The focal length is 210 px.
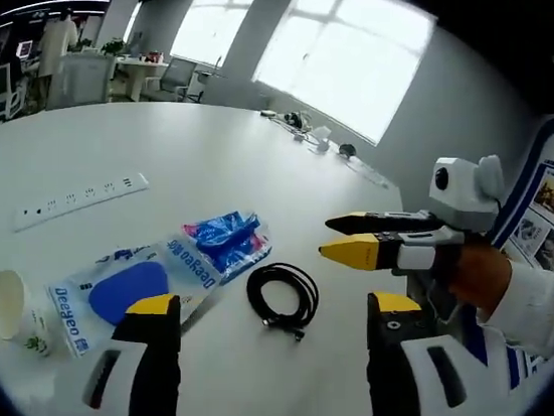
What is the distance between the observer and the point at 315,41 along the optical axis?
185.4cm

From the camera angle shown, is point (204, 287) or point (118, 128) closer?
point (204, 287)

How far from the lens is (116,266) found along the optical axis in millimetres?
204

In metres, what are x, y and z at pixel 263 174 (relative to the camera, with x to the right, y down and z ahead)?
(-0.038, -0.096, 0.606)

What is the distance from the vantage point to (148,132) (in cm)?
52.2

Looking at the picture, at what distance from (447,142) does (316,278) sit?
2.093 metres

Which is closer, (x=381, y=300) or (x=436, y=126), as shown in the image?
(x=381, y=300)

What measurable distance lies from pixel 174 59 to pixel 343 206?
2977mm

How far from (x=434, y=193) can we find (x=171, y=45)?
4824mm

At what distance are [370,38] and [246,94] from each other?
67.21 inches

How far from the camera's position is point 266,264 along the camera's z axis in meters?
0.344

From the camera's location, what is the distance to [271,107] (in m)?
2.373

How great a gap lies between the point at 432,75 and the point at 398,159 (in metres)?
1.006

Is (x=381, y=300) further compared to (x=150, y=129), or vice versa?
(x=150, y=129)

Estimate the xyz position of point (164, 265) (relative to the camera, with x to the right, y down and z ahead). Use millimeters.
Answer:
(-144, 74, 237)

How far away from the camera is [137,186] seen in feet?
1.119

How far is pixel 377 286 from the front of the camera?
1.349 feet

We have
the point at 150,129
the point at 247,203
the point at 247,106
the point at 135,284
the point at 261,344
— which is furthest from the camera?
the point at 247,106

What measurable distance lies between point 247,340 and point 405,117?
2202 millimetres

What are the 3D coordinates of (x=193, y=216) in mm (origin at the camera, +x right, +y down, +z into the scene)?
(-148, 15, 357)

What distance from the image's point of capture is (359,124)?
1957mm

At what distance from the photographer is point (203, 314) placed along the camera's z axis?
0.228 meters

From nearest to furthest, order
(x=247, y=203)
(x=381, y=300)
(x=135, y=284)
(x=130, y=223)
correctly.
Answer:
1. (x=381, y=300)
2. (x=135, y=284)
3. (x=130, y=223)
4. (x=247, y=203)
